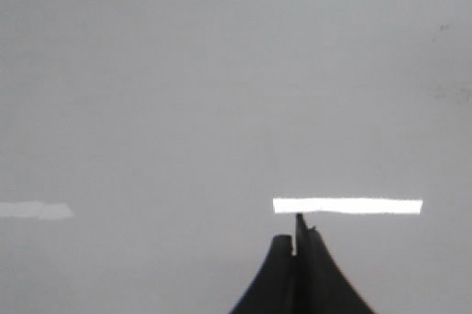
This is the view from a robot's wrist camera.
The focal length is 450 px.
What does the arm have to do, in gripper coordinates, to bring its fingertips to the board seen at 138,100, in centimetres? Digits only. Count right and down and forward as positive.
[-13.3, 2.9, 27.3]
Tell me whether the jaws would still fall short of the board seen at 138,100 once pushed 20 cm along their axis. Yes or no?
yes
